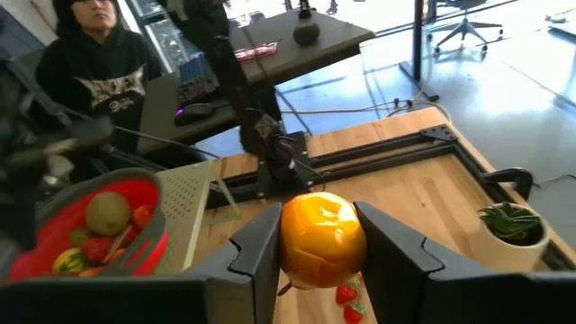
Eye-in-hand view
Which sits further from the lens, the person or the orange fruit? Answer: person
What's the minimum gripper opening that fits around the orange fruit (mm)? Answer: 26
